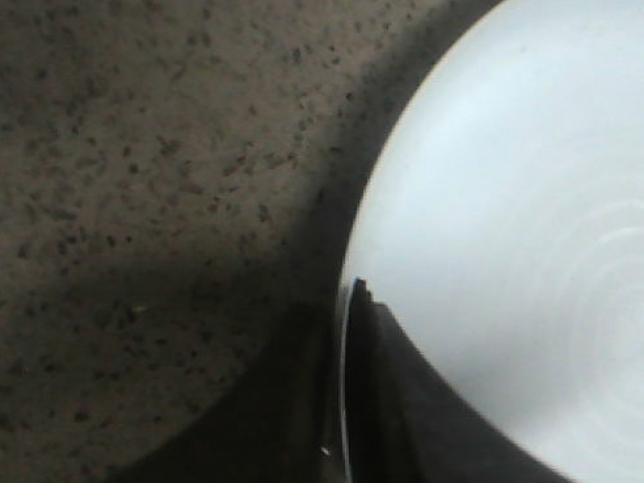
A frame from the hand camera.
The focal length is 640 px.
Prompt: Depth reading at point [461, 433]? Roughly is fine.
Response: 0.08m.

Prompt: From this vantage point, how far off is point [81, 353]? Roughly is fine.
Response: 0.12m.

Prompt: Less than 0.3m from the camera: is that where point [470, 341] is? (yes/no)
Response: Yes.

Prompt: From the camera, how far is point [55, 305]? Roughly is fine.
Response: 0.12m.

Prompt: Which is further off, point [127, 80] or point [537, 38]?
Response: Point [537, 38].

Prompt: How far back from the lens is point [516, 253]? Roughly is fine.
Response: 0.16m.

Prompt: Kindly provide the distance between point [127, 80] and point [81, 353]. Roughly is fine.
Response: 0.05m.

